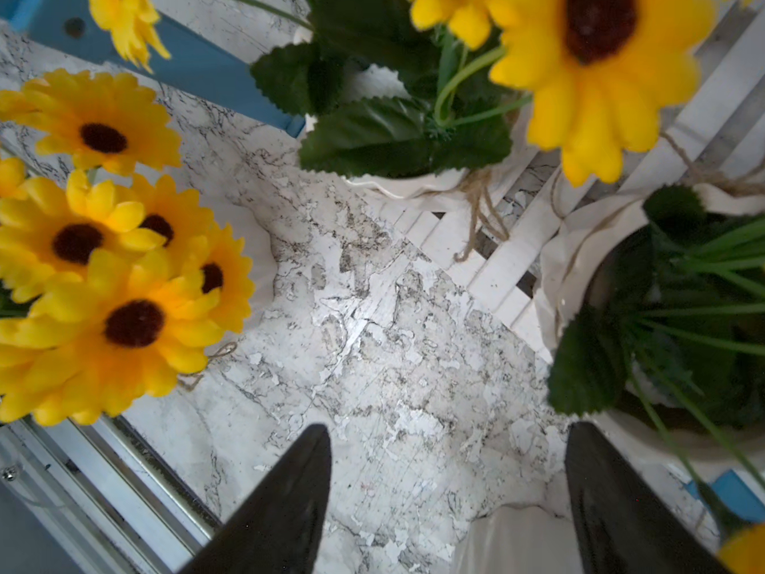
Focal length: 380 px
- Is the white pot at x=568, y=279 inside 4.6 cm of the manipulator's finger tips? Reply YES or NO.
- NO
